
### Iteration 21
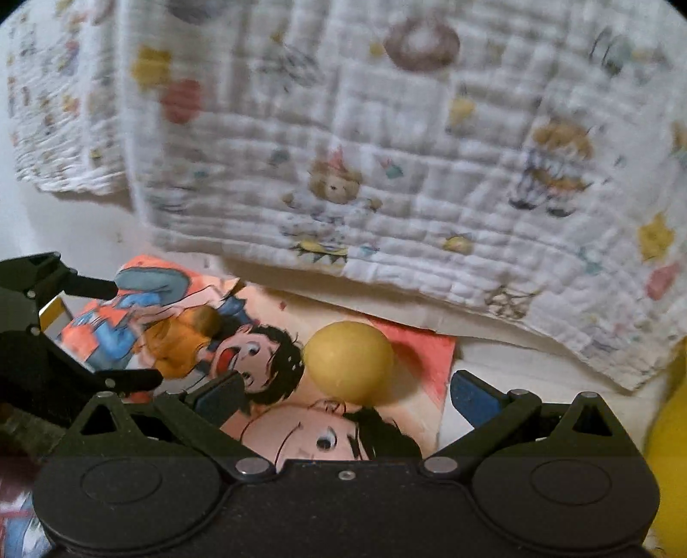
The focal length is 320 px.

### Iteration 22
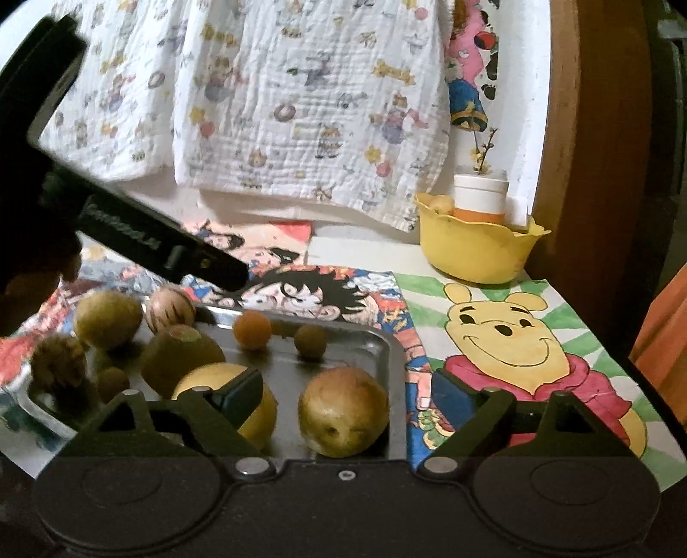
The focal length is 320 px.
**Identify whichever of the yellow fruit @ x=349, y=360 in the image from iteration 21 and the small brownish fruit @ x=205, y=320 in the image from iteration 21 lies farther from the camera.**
small brownish fruit

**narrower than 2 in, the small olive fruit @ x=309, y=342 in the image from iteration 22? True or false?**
True.

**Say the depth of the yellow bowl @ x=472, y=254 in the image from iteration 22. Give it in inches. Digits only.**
15.9

